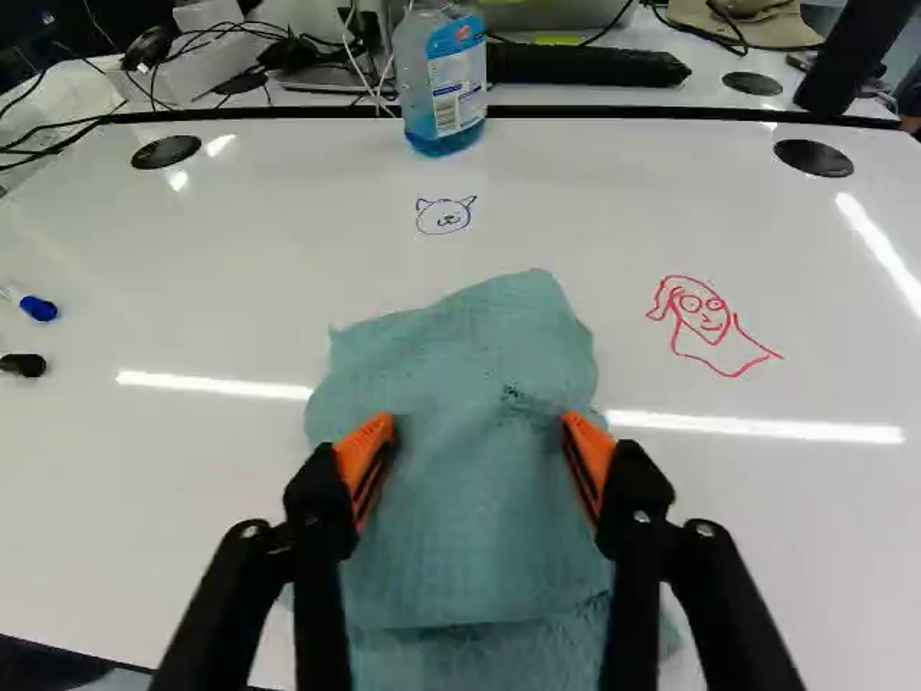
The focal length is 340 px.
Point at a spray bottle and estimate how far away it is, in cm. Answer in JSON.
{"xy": [442, 79], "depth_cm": 36.3}
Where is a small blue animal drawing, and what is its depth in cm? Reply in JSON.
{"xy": [442, 215], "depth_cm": 35.5}
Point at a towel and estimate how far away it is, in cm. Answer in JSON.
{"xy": [475, 533], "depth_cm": 15.2}
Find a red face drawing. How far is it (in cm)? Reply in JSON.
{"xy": [700, 313], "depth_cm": 27.3}
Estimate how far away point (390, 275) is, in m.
0.306
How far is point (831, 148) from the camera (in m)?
0.413
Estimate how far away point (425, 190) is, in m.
0.381
